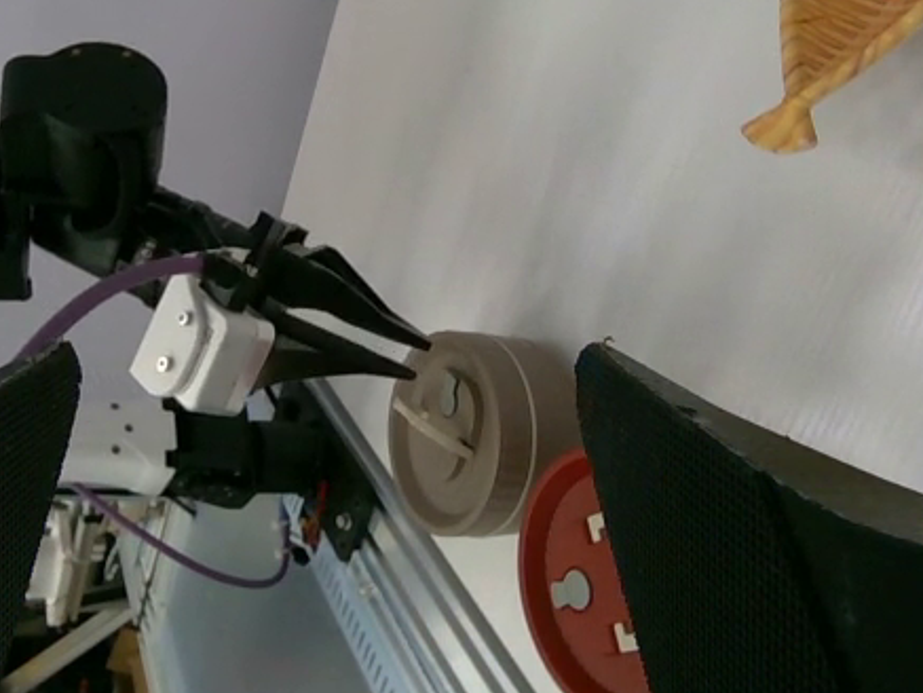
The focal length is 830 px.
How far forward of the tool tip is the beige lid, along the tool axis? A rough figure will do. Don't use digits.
thirteen centimetres

